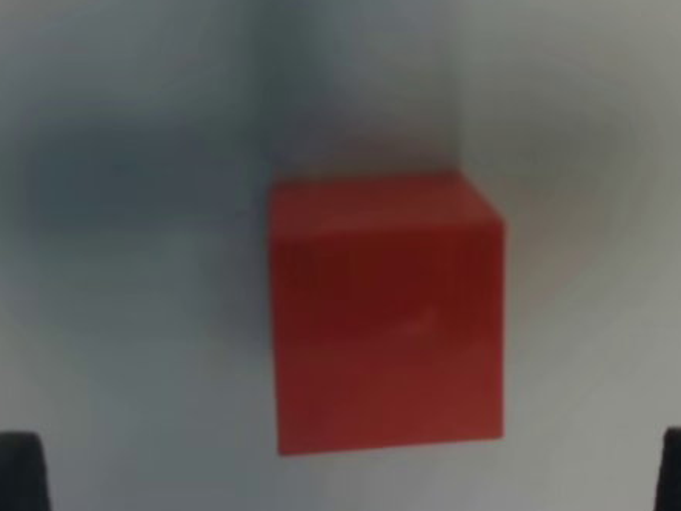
grip width for the red block (centimeters):
3.8
sensor-to-red block distance (centimeters):
15.2
